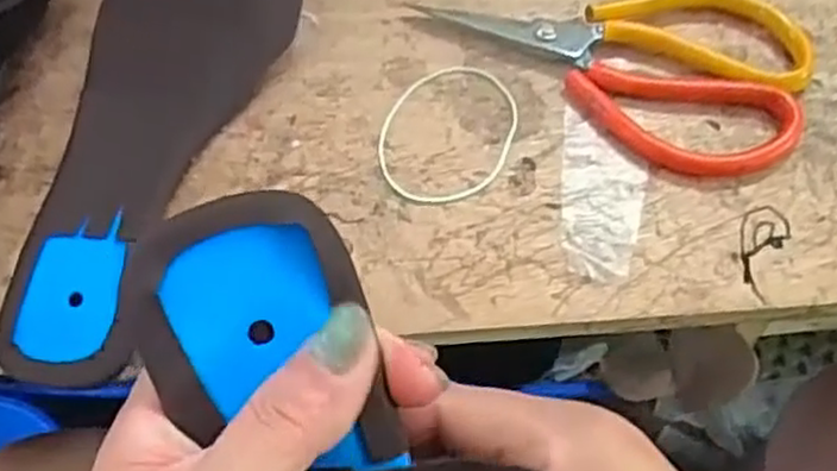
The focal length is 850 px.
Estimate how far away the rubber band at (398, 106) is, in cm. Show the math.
Edges: (379, 133), (516, 133)
Physical size ≈ 6.4 cm
Apparent size = 516 − 379 = 137 px
Depth = focal length × physical size ÷ apparent size = 850 × 6.4 ÷ 137 = 39.7 cm
